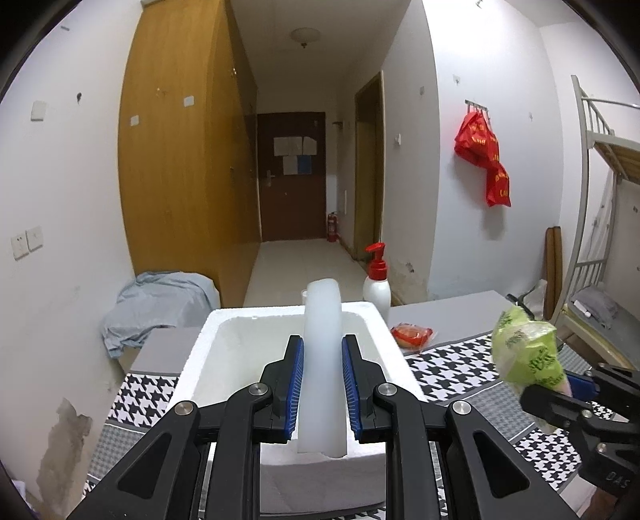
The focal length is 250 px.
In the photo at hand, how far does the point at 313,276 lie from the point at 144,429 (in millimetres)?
2381

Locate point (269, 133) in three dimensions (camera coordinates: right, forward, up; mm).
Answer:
(-792, 3184, 2183)

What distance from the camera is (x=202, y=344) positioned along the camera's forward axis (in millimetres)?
199

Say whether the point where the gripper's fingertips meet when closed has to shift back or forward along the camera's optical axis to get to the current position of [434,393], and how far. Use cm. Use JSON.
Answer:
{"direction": "forward", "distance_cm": 19.2}

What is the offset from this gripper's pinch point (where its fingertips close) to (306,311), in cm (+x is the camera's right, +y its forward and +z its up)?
(-0.9, 1.4, 1.5)

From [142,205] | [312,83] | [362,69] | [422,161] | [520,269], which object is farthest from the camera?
[312,83]

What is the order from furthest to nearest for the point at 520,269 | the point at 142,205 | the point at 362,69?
the point at 362,69 > the point at 520,269 > the point at 142,205

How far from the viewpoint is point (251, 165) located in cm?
280.9

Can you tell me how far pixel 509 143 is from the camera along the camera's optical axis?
1.134 meters

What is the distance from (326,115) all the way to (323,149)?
22.46 inches

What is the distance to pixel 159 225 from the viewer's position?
1.164 meters

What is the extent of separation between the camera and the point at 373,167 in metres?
2.517

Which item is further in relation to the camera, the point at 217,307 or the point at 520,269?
the point at 520,269

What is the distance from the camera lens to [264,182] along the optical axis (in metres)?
3.483

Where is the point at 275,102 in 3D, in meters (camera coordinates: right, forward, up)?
(-0.713, 2.993, 2.660)

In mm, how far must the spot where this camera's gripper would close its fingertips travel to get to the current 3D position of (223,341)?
143

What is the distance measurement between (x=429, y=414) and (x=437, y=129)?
4.904 ft

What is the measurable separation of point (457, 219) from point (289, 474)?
1531 millimetres

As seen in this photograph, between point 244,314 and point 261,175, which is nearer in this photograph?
point 244,314

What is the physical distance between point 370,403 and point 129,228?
1.615 meters

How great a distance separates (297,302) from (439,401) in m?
1.838

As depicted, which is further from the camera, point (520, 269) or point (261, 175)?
point (261, 175)

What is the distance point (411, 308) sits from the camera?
0.554 metres

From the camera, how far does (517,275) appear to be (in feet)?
5.147

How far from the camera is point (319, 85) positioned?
9.678ft

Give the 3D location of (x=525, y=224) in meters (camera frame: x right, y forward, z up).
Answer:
(1.578, 1.400, 0.418)

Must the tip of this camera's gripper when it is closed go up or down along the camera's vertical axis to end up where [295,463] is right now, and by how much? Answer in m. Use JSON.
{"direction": "down", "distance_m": 0.065}
